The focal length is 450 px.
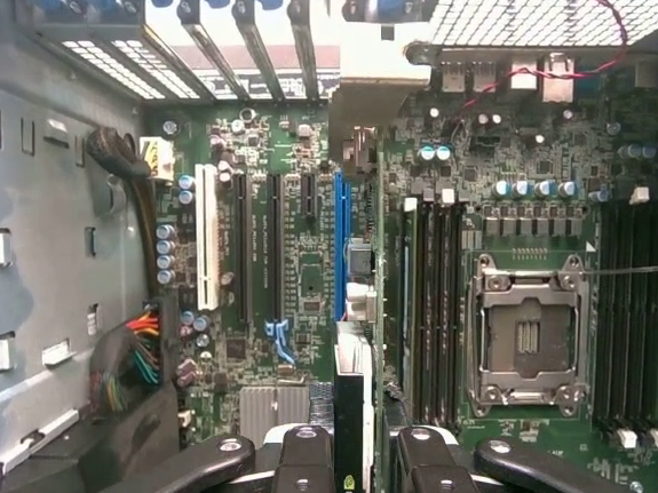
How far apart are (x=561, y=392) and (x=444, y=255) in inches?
4.43

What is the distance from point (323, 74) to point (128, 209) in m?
0.135

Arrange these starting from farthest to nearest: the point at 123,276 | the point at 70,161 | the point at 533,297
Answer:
the point at 533,297 → the point at 123,276 → the point at 70,161

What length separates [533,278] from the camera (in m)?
0.272

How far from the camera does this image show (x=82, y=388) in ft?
0.689

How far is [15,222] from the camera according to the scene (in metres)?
0.170

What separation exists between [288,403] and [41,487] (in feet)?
0.473

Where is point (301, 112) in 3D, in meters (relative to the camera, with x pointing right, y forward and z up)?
(-0.017, 0.277, 0.082)

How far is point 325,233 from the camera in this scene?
0.278 m

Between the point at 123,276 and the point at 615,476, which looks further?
the point at 615,476

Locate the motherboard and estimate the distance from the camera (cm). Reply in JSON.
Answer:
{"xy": [300, 264], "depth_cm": 27.9}

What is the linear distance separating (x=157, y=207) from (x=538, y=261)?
23.8 cm

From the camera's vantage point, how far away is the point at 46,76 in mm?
189

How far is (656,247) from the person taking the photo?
27.1 centimetres

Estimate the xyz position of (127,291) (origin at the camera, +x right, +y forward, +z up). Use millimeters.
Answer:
(-115, 257, -26)

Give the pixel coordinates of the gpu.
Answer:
[351,435]

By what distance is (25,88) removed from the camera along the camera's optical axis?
176mm

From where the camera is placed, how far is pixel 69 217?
0.672ft

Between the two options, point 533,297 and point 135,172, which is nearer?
point 135,172
